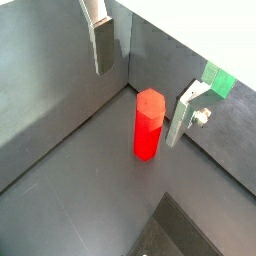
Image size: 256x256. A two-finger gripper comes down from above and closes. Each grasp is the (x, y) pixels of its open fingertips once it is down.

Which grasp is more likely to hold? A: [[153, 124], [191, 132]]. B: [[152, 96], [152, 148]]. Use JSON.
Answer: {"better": "B", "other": "finger_hits_object"}

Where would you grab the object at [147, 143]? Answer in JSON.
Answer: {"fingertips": [[129, 114], [168, 124]]}

